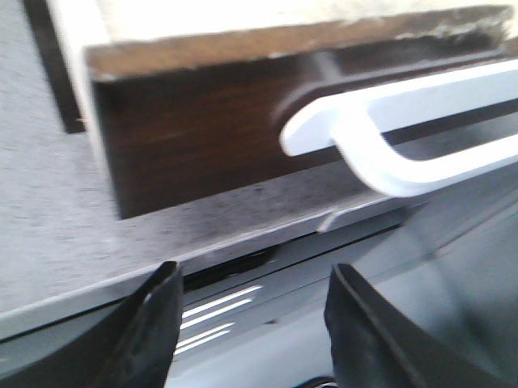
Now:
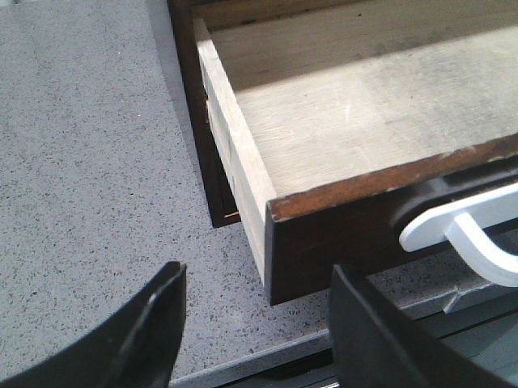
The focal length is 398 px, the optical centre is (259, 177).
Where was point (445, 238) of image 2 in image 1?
[333, 143]
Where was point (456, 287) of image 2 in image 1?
[333, 207]
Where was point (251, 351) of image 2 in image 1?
[109, 275]
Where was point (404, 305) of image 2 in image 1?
[281, 224]
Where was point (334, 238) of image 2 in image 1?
[196, 126]
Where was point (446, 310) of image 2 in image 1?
[323, 229]
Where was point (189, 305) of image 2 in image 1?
[31, 225]
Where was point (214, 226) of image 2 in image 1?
[67, 132]
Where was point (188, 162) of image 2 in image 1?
[36, 50]
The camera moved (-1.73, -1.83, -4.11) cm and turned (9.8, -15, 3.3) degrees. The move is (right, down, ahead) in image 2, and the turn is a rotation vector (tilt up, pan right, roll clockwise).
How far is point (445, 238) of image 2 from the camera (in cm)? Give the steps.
Match in image 1: (333, 143)
Lens distortion: small
Without the rotation = (333, 143) rotated by (-9.8, 15, -3.3) degrees = (449, 204)
Shift in y = 204 − 238 = -34 px
Pixels from centre = 204 − 177 = 27 px
Depth = (focal length × move down − pixels from centre × move ahead) ÷ shift = (398 × (-1.83) − 27 × (-4.11)) ÷ (-34) = (-728.34 − (-110.97)) ÷ (-34) = -617.37 ÷ (-34) = 18.2 cm
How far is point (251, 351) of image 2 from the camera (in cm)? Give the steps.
Match in image 1: (109, 275)
Lens distortion: small
Without the rotation = (109, 275) rotated by (-9.8, 15, -3.3) degrees = (222, 349)
Shift in x = 222 − 251 = -29 px
Pixels from centre = 222 − 259 = -37 px
Depth = (focal length × move right − pixels from centre × move ahead) ÷ shift = (398 × (-1.73) − (-37) × (-4.11)) ÷ (-29) = (-688.54 − 152.07) ÷ (-29) = -840.61 ÷ (-29) = 29.0 cm
